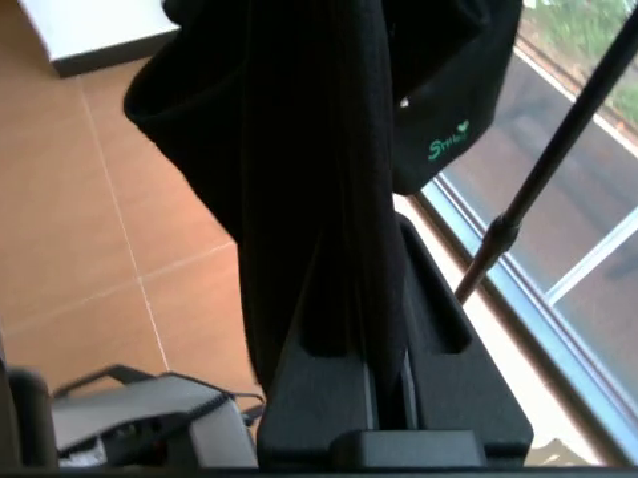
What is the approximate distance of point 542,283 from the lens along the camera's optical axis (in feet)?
4.287

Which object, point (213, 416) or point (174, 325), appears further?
point (174, 325)

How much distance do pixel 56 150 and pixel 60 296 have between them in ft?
1.929

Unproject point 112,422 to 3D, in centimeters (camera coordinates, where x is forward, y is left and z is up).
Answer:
(87.0, 41.5, -37.2)

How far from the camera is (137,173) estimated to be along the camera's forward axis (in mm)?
1500

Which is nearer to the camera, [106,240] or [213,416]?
[213,416]

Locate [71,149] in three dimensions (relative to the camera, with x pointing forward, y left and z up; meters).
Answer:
(1.550, 0.881, 0.320)

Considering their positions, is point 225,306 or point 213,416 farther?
point 225,306

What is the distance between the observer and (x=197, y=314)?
124.7 centimetres

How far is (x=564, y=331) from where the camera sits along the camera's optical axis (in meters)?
1.227

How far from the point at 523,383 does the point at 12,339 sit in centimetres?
142.5

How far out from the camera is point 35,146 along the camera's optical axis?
1.553 meters

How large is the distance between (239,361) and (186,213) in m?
0.531

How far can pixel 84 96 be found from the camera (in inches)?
66.79

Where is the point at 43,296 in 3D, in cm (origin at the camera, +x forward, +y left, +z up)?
(126.0, 79.8, -16.8)

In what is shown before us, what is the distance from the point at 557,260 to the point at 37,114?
1.898 meters

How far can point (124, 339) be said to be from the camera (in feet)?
3.956

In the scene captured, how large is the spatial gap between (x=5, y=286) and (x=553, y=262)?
164.2 centimetres

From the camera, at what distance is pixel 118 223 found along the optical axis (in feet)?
4.575

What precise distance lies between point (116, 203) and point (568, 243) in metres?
1.416

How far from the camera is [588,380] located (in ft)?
3.774
